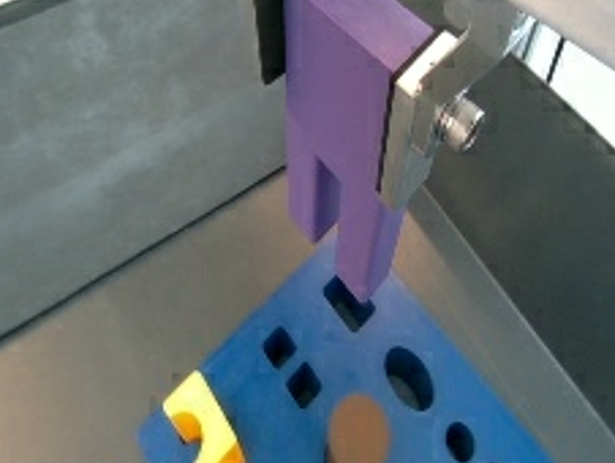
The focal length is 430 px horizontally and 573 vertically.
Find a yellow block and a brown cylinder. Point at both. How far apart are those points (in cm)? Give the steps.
Yellow block: at (191, 407), depth: about 28.7 cm
Brown cylinder: at (357, 428), depth: about 28.0 cm
Difference in the image plane: about 11.2 cm
Depth difference = 28.7 - 28.0 = 0.7 cm
Distance = sqrt(difference in the image plane^2 + depth difference^2) = sqrt(11.2^2 + 0.7^2) = 11.2 cm
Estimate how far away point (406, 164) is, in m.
0.127
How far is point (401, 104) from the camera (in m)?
0.114
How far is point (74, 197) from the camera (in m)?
0.429
